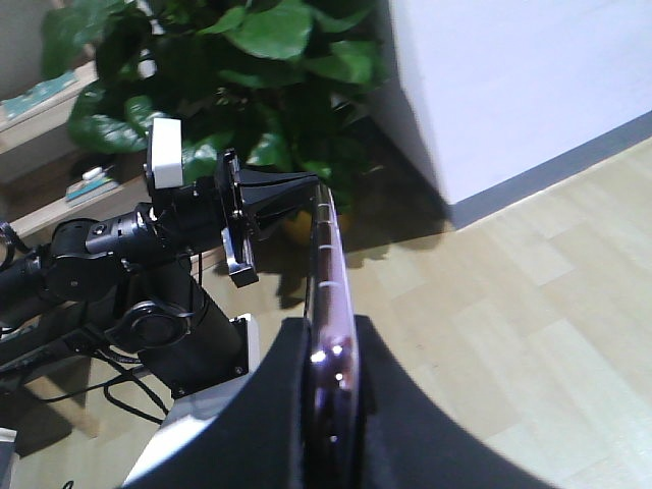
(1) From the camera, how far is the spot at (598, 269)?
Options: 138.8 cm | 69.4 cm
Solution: 138.8 cm
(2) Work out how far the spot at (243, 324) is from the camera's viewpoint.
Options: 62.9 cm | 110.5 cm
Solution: 62.9 cm
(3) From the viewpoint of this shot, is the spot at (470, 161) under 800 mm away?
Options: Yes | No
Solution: No
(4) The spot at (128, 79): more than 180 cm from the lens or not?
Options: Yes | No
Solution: No
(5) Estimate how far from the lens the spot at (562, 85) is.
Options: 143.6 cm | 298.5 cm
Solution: 143.6 cm
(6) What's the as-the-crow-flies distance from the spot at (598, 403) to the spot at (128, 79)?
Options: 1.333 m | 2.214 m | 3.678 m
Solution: 1.333 m
